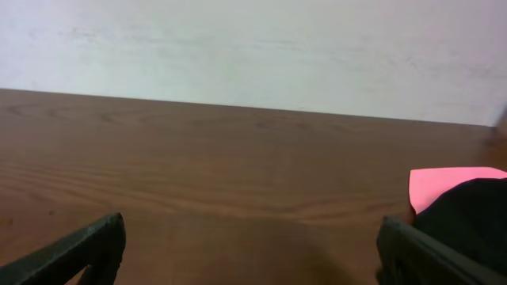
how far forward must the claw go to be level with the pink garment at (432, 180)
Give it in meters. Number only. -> 0.27
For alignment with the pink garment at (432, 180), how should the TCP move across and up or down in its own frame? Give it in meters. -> right: 0.29 / down: 0.15
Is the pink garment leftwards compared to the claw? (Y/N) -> N
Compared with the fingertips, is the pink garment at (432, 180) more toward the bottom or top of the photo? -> top
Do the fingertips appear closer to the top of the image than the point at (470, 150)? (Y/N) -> N
